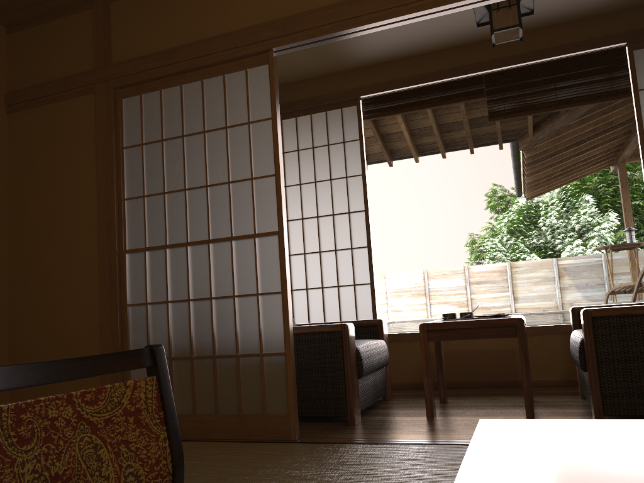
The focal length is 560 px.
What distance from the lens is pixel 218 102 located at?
6625mm

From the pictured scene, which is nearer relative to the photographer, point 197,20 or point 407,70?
point 197,20

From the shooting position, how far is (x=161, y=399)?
1.16 meters

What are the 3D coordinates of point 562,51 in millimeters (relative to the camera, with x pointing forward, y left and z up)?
(3923, -1692, 1413)

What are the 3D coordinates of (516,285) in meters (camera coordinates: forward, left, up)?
(9.67, -3.38, -0.56)

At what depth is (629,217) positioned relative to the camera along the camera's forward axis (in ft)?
25.5

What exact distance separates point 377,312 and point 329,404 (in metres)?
1.42

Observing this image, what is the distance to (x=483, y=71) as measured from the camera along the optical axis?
411 centimetres

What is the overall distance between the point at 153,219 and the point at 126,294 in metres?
4.01

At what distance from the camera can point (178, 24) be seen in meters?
3.05

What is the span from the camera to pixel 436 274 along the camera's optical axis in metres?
10.2

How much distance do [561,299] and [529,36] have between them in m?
6.40

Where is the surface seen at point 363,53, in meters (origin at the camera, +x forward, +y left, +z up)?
(4.18, -0.31, 1.49)

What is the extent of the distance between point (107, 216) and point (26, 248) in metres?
0.62

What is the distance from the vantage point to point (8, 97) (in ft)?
11.2

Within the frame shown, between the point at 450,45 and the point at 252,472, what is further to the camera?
the point at 450,45

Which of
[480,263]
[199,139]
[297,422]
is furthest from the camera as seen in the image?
[480,263]

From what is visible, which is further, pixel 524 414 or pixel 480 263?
pixel 480 263

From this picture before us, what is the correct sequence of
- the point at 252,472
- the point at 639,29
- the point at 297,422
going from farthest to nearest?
the point at 639,29, the point at 297,422, the point at 252,472

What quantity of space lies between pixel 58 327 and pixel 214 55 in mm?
1750

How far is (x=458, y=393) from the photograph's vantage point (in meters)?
3.71

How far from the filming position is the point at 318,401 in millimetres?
2960

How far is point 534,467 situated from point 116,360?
30.6 inches
